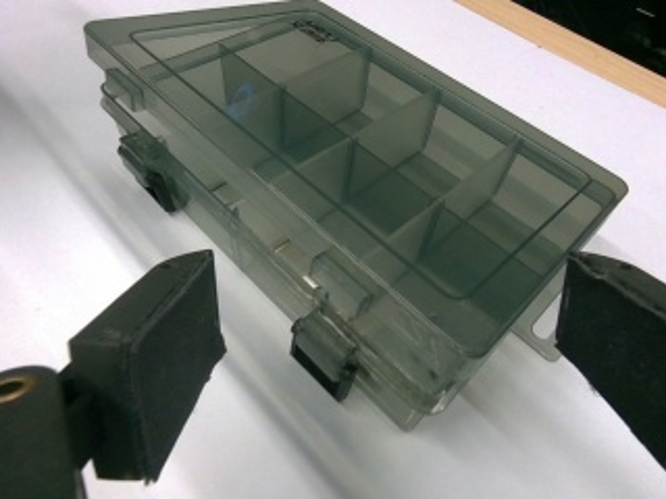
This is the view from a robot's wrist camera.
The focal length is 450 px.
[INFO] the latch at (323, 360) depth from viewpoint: 15.1 centimetres
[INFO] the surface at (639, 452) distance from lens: 16.5 centimetres
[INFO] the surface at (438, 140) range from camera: 24.5 centimetres
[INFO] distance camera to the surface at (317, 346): 15.1 centimetres
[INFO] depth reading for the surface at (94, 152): 23.9 centimetres
